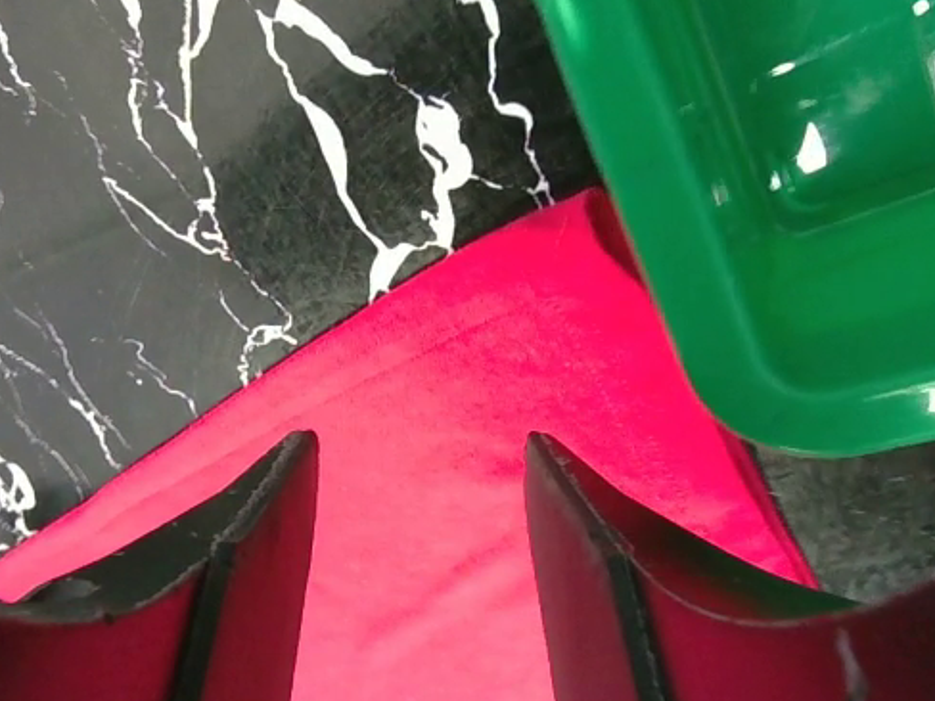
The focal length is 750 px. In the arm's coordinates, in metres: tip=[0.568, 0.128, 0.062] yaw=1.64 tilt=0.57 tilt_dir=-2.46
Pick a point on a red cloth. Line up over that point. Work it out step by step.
Red cloth: at (531, 332)
Going straight down, the gripper lands at: (486, 359)
Gap right in the picture ≈ 0.012 m
Gap up in the picture ≈ 0.009 m
Picture right, in the arm's axes = (cos(yaw), sin(yaw)) = (cos(1.64), sin(1.64)) = (-0.069, 0.998)
Picture up, in the arm's axes = (-sin(yaw), cos(yaw)) = (-0.998, -0.069)
Move = gap right × picture right + gap up × picture up = 0.012 × (-0.069, 0.998) + 0.009 × (-0.998, -0.069) = (-0.010, 0.011) m
New position = tip + move = (0.568, 0.128) + (-0.010, 0.011) = (0.558, 0.139) m
Distance to move = √((-0.010)² + 0.011²) = 0.015 m
Lined up before the move (within 0.02 m)? 0.015 < 0.02, so yes
